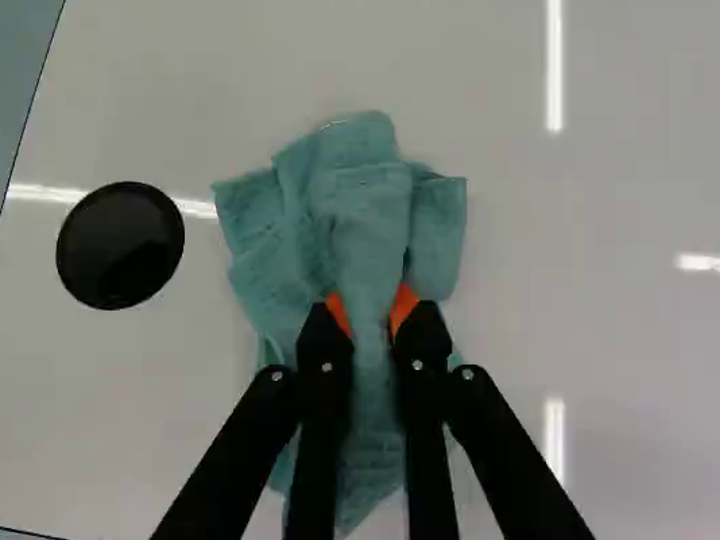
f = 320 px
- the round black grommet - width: 9.3 centimetres
